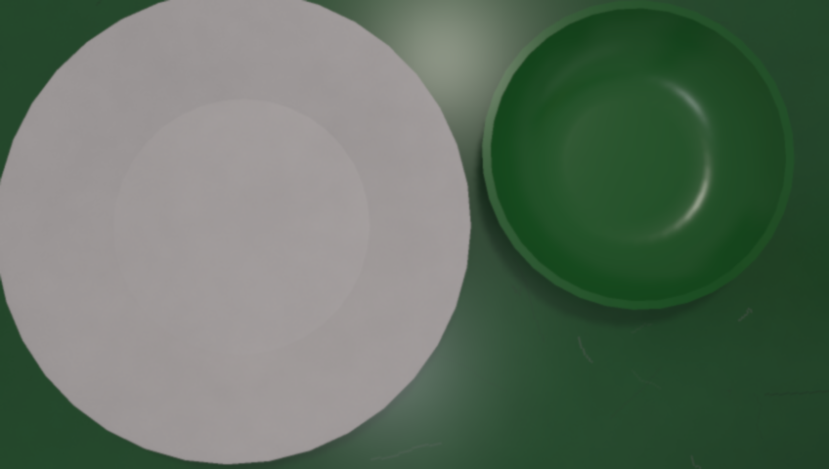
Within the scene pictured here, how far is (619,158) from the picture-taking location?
291 mm

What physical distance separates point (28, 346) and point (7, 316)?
2.7cm

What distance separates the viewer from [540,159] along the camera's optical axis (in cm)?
29.1

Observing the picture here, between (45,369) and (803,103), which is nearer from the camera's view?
(45,369)

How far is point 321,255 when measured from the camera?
0.289 metres

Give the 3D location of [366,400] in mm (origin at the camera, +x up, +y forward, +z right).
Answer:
(-60, 274, -17)

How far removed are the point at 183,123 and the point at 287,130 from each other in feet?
0.132

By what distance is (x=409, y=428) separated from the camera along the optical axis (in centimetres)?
28.9

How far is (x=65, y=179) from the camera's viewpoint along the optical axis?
283 mm

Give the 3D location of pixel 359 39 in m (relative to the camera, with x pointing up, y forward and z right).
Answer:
(0.072, 0.281, -0.020)

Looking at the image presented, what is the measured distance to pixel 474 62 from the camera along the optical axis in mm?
298

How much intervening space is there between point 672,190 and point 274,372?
16.5 centimetres

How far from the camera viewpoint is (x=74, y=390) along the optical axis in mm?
273

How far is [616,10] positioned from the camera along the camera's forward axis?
0.909ft

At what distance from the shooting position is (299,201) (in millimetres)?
290

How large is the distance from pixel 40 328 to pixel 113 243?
40mm

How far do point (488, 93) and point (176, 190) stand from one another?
0.126 m

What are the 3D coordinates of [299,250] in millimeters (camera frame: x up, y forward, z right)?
(-6, 289, -44)

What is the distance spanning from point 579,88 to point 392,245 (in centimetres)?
9.4
